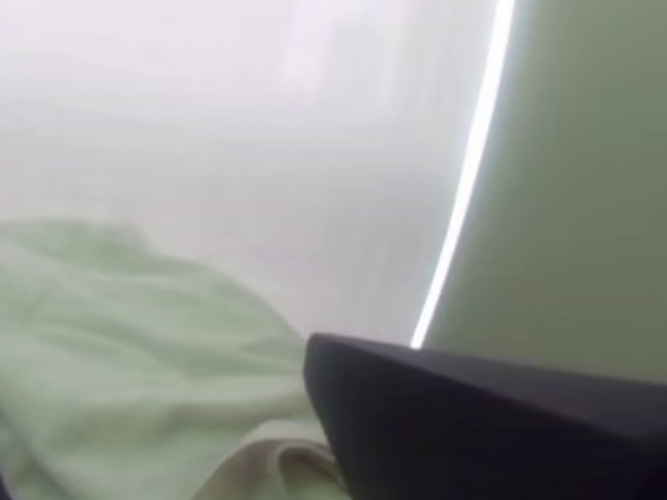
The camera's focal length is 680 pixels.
### From where the camera sits, does the point at (x=491, y=102) lie nearer than the point at (x=305, y=418)? Write 1 for yes and 0 for no.
0

### Q: distance between the point at (x=491, y=102) and the point at (x=420, y=150) in m? Just the number.
0.12

### Along the viewing direction, how far away is the point at (x=114, y=406) in m? Just the number.
0.21

### farther from camera: the point at (x=97, y=106) or the point at (x=30, y=340)?
point at (x=97, y=106)

### How far is the point at (x=564, y=324) from where the picture was taken in m? Just the number.
0.70

### Say the depth of the point at (x=420, y=150). Give it in m. Just the number.
0.80

### what's the real distance the point at (x=30, y=340) to the point at (x=97, y=106)
Give it in m. Just the number.
0.42

